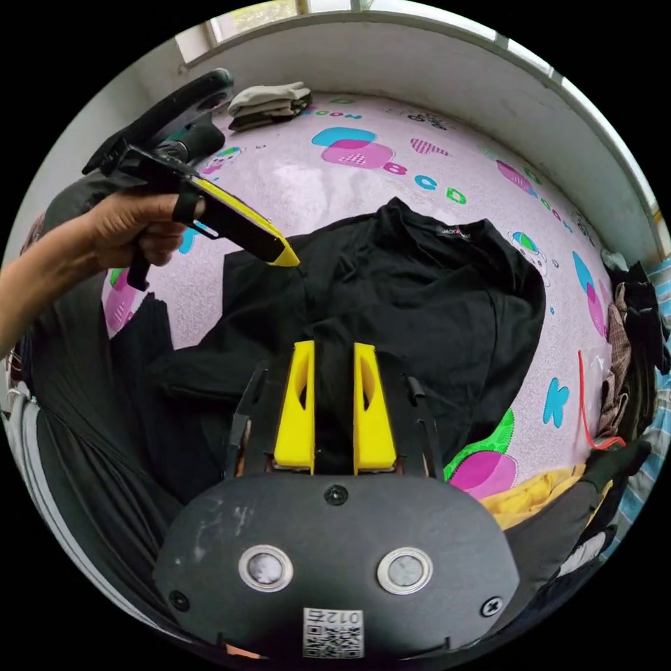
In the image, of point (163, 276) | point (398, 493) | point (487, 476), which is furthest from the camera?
point (163, 276)

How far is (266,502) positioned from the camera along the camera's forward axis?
1.58 inches

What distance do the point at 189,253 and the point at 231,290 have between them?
148mm

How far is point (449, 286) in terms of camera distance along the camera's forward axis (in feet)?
0.709

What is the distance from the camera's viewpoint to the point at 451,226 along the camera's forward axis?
0.774 feet

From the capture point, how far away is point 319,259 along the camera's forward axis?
0.694 ft

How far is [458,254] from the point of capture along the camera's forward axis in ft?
0.757

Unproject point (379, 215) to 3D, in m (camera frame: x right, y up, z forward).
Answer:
(0.062, 0.172, 0.233)

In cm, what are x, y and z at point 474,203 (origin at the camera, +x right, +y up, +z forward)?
(26.5, 26.1, 26.0)

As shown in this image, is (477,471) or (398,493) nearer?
(398,493)

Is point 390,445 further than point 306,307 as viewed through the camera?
No

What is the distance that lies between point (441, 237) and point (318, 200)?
0.654ft

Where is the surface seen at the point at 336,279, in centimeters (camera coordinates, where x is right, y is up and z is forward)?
(0.3, 7.0, 21.4)

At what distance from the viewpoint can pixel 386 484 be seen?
0.045m

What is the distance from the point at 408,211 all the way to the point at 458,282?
129 millimetres

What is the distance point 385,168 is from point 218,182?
35.8 centimetres

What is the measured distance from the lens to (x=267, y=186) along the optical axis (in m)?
0.286

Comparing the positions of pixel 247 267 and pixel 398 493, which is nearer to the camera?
pixel 398 493

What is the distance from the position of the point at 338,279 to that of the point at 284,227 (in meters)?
0.140

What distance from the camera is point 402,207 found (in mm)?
235

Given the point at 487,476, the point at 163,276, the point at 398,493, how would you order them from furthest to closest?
the point at 163,276, the point at 487,476, the point at 398,493

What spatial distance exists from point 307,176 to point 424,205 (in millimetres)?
214

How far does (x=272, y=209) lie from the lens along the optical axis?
27.3 centimetres
